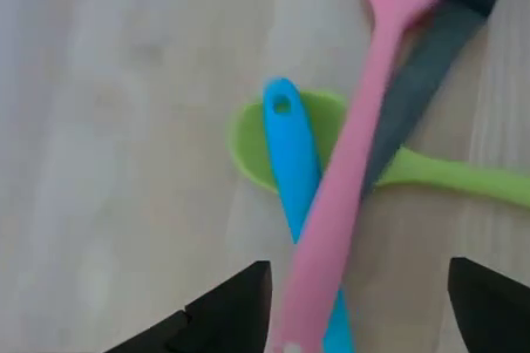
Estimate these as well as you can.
Q1. Work out how far the blue spatula near [293, 161] is from the camera's viewpoint. Give it in centimetres. Roughly is fine. Answer in a sentence.
A1. The range from the camera to the blue spatula near [293, 161] is 14cm.

Q2. Which direction and how far sideways to align the fingertips with the blue spatula near [293, 161] (centimetres)? Roughly is fine. Answer in a sentence.
A2. I need to move sideways to line up with the blue spatula near [293, 161], and the move is 2cm to the left.

Q3. whats the distance gripper tips -> the pink spatula near [337, 190]
Give it in centimetres. Roughly is fine. Answer in a sentence.
A3. The pink spatula near [337, 190] lies roughly 3cm from the fingertips.

Q4. Up or down in my own frame, to aim at the blue spatula near [293, 161]? Answer in a sentence.
A4. For the fingers to point right at the blue spatula near [293, 161], the wrist-cam view says move up.

